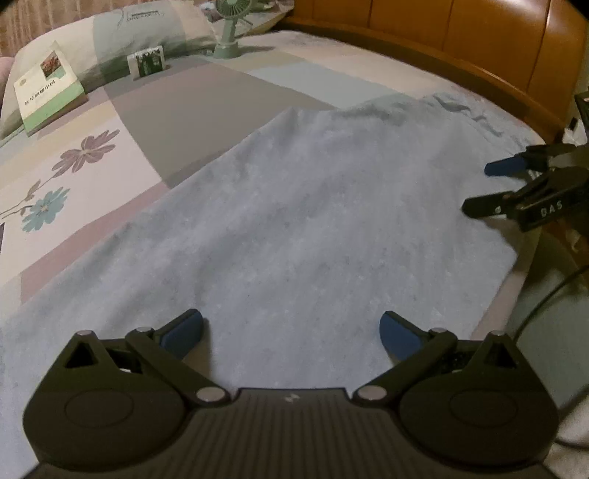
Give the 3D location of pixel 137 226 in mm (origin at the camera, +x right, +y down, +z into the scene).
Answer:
(-114, -16, 180)

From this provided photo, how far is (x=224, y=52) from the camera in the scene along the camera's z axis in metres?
0.510

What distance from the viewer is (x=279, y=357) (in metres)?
0.134

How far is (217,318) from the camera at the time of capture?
145 mm

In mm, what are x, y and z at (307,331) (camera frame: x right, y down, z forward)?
(9, 45, 144)

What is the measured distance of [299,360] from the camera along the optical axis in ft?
0.438

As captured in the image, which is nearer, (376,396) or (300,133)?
(376,396)

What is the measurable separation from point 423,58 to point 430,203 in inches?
25.20

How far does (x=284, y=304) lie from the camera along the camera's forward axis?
0.153 m

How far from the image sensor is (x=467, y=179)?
234 mm

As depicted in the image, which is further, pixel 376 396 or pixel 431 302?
pixel 431 302

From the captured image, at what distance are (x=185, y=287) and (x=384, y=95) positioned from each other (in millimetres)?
423

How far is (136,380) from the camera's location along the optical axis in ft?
0.198

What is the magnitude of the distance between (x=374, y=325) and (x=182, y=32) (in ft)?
2.539

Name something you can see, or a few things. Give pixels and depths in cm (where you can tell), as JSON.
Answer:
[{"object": "pale blue fuzzy garment", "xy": [295, 221], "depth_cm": 19.1}, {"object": "wooden headboard", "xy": [460, 40]}]

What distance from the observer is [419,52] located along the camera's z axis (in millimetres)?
547

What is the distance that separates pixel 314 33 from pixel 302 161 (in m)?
0.879
